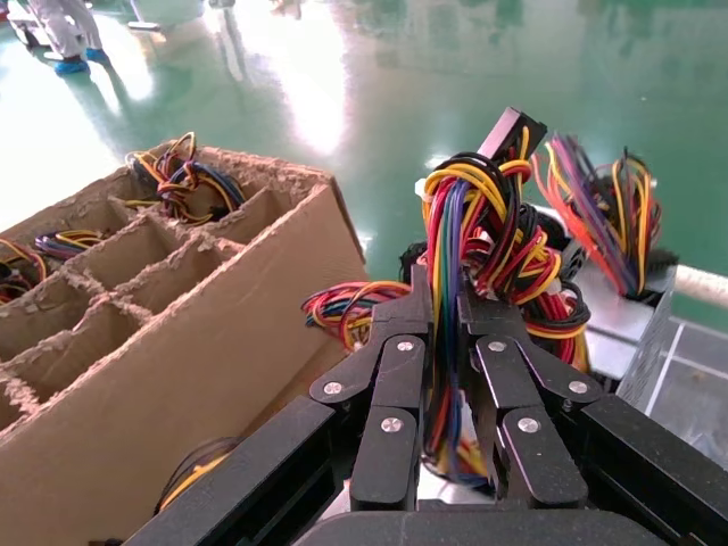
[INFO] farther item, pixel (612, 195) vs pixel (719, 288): pixel (719, 288)
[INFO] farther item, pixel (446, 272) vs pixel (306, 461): pixel (446, 272)
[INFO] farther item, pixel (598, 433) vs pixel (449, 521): pixel (598, 433)
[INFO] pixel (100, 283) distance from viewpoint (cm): 46.1
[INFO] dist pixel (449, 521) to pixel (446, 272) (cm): 8.2
